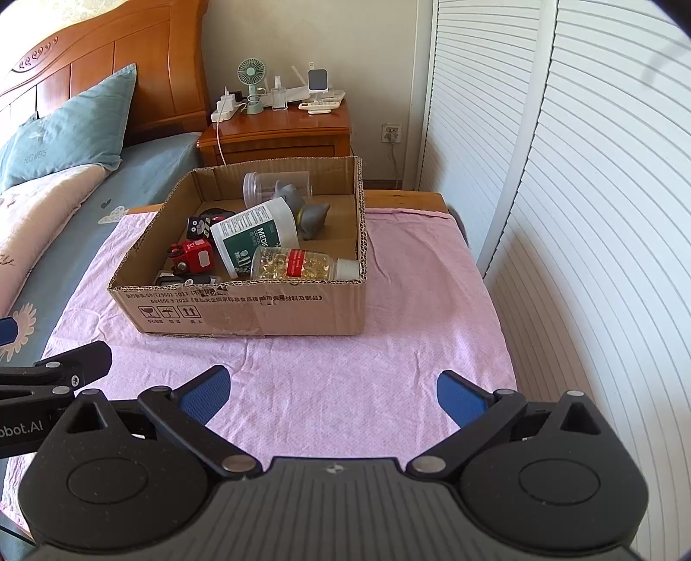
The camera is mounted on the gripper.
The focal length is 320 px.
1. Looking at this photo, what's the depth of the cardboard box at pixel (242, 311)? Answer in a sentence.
As far as I can tell, the cardboard box at pixel (242, 311) is 11.0 inches from the camera.
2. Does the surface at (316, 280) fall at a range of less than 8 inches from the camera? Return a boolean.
False
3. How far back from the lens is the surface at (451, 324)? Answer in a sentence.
The surface at (451, 324) has a depth from the camera of 12.4 inches.
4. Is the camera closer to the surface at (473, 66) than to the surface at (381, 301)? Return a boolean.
False
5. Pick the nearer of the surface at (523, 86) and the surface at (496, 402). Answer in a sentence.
Between the surface at (523, 86) and the surface at (496, 402), the one closer to the camera is the surface at (496, 402).
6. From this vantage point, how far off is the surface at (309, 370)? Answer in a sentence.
From the lens, the surface at (309, 370) is about 11.4 inches away.
